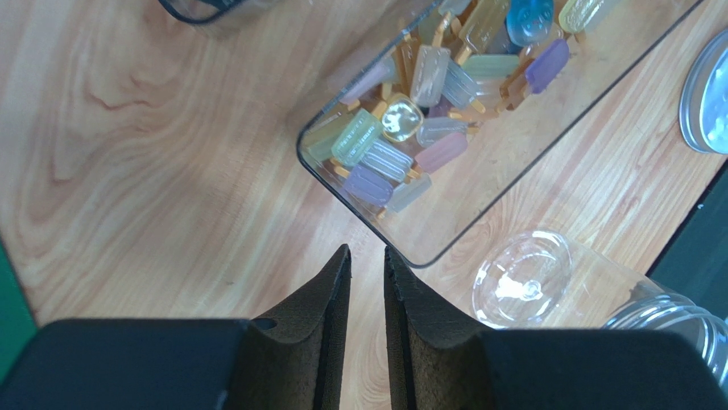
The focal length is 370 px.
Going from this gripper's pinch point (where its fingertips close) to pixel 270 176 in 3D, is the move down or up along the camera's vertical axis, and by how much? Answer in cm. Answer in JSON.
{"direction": "up", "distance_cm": 3.5}

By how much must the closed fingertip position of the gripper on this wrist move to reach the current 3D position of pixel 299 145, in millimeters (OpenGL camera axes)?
(-34, 50, -33)

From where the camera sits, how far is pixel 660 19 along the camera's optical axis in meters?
0.221

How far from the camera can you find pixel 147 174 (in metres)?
0.171

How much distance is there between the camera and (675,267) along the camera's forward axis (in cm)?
29.6

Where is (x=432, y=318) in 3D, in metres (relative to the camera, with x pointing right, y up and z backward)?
(0.014, -0.024, -0.079)

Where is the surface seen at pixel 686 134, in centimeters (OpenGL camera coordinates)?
(22.0, 5.2, -25.3)

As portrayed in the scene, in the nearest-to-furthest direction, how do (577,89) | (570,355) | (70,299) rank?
1. (570,355)
2. (70,299)
3. (577,89)

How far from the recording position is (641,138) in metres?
0.246

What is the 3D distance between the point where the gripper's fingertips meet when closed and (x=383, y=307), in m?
0.094

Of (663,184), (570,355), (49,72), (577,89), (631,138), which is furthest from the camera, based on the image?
(663,184)

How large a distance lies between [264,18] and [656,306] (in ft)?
0.742

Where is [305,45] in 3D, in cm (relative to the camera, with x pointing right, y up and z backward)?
(-3.0, 7.6, -17.2)

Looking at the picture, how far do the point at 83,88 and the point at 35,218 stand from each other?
64 mm

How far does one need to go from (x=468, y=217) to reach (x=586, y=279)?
122 mm

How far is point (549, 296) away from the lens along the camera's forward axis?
0.269m

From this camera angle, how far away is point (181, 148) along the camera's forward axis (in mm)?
172

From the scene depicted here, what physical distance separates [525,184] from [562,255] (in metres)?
0.067

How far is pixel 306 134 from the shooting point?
0.179 m

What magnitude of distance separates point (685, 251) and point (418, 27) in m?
0.286

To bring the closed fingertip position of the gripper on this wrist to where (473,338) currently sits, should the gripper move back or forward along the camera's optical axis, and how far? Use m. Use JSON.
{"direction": "back", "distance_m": 0.115}

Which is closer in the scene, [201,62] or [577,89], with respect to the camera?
[201,62]

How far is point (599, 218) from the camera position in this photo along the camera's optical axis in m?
0.259

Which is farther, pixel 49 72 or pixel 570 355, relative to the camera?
pixel 49 72

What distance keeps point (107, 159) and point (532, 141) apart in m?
0.226

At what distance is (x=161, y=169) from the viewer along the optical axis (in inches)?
6.78

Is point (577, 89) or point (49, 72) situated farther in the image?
point (577, 89)
